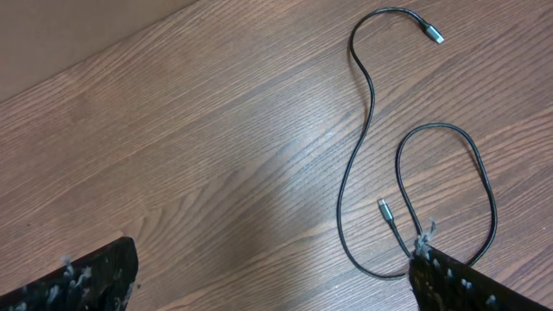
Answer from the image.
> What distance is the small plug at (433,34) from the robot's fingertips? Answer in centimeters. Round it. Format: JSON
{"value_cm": 43}
